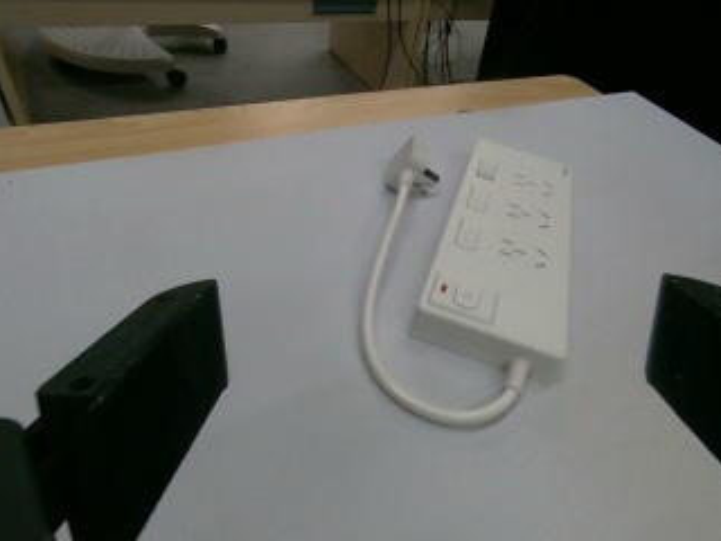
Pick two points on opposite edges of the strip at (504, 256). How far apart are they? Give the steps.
Real span ~ 8.4 cm
Endpoints: (442, 236), (568, 278)
Apparent span = sqrt((568 - 442)**2 + (278 - 236)**2) = 133 px
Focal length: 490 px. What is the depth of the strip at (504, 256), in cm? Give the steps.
Distance = focal length * real span / apparent span = 490 * 8.4 / 133 = 30.9 cm
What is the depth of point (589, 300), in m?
0.34
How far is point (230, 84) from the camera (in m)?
1.78
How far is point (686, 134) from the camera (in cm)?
57.1
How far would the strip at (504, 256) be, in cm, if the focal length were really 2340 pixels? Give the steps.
Distance = focal length * real span / apparent span = 2340 * 8.4 / 133 = 147.8 cm
